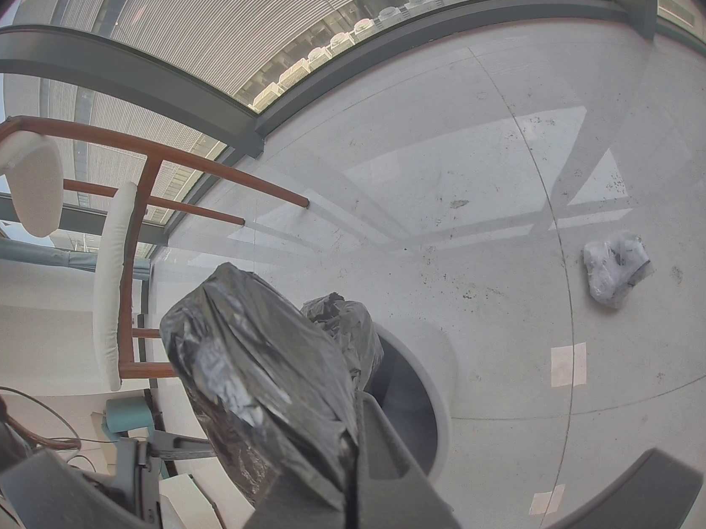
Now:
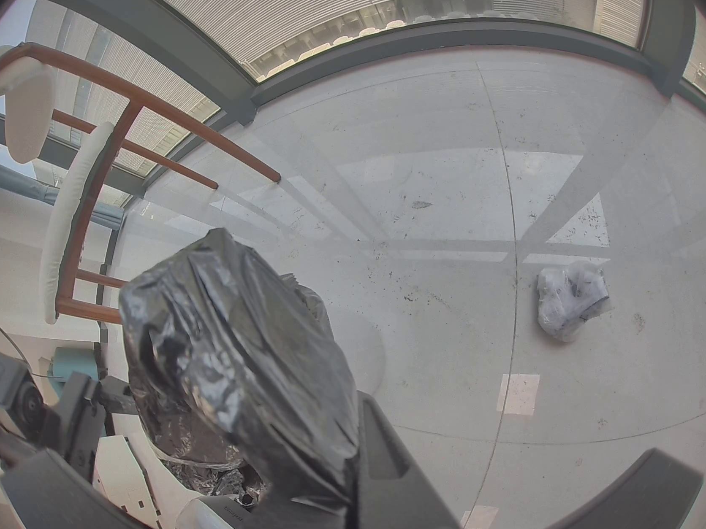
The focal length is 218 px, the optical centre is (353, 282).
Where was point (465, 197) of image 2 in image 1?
[498, 188]
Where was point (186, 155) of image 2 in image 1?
[203, 196]
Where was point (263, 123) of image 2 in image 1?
[275, 152]
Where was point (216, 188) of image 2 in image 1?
[244, 224]
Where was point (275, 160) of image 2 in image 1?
[298, 186]
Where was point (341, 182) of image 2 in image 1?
[373, 195]
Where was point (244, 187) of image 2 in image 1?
[273, 217]
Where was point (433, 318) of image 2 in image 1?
[494, 310]
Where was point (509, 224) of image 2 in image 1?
[544, 205]
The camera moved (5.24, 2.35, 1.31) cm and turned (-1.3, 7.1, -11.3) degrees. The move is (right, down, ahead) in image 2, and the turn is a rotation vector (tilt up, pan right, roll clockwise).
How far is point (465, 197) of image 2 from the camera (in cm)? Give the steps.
In image 1: (498, 188)
Lens distortion: too large to triangulate
Depth by eye ≈ 34.6 cm
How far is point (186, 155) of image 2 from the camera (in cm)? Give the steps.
In image 1: (203, 196)
Lens distortion: too large to triangulate
Depth by eye ≈ 93.7 cm
